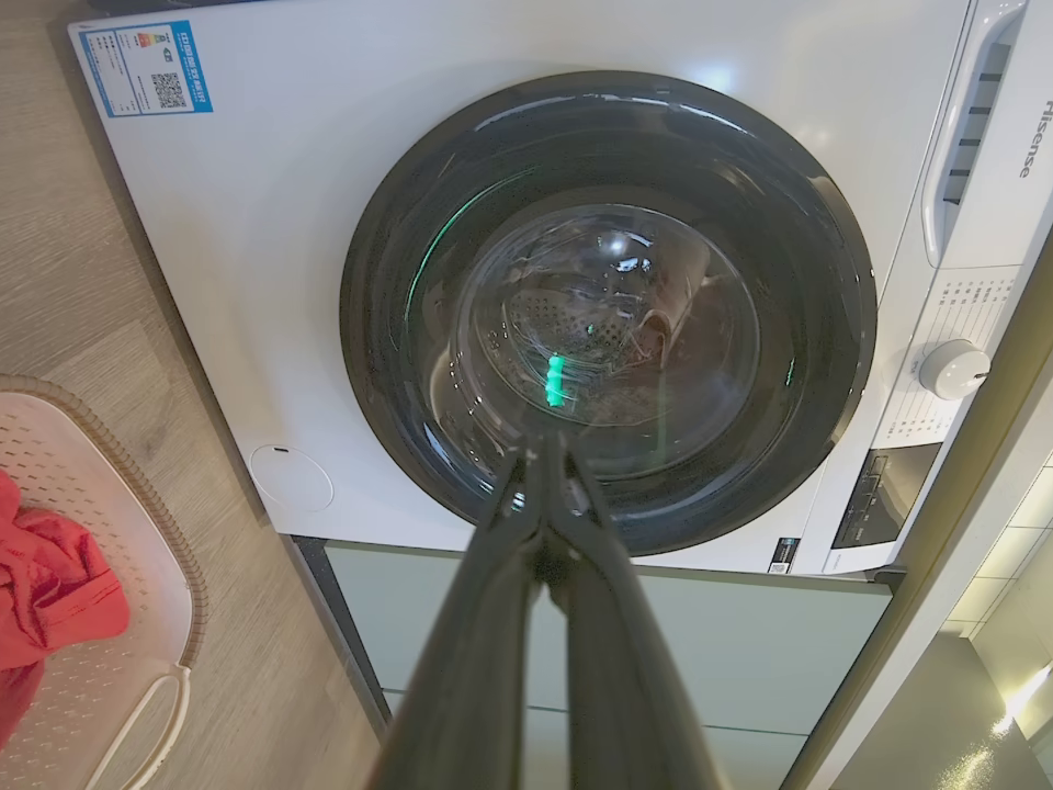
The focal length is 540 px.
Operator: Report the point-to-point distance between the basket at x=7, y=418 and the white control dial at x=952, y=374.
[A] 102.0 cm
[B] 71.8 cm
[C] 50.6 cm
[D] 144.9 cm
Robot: B
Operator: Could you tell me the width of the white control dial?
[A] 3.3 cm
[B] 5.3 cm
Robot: B
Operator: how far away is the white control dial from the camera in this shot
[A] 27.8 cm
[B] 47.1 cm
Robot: B
